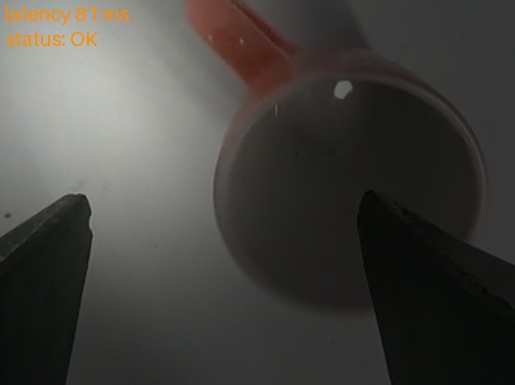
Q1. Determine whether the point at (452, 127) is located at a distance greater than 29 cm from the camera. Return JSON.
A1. {"result": false}

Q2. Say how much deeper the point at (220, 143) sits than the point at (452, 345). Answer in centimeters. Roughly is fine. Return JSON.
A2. {"result_cm": 15}

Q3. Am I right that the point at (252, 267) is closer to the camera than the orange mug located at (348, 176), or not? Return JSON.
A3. {"result": true}

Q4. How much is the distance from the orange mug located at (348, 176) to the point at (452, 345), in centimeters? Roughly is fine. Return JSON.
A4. {"result_cm": 14}

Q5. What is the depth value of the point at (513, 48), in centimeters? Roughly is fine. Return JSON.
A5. {"result_cm": 23}

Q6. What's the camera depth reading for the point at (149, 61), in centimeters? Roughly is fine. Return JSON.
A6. {"result_cm": 23}

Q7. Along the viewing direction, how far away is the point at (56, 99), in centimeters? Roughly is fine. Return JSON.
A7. {"result_cm": 24}

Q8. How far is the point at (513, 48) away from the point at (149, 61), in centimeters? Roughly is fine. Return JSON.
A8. {"result_cm": 14}

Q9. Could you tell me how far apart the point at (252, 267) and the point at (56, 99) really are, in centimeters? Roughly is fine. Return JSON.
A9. {"result_cm": 12}

